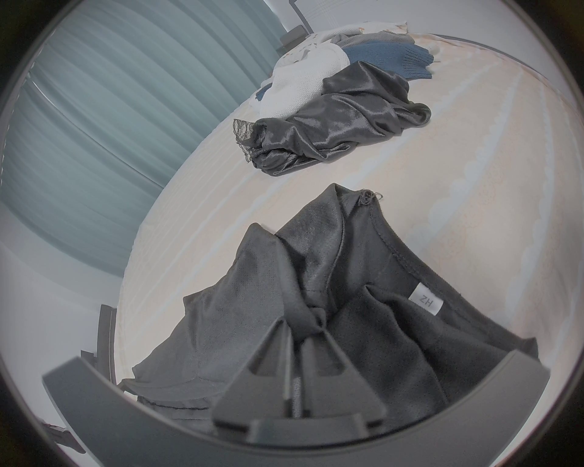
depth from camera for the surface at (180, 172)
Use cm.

74.6 centimeters

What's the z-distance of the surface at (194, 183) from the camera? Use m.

0.425 meters

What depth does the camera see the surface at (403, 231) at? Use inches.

3.9 inches

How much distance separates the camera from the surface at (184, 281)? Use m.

0.219 meters

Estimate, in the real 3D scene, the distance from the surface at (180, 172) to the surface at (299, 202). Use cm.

92.0 centimeters

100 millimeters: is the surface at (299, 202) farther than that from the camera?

yes

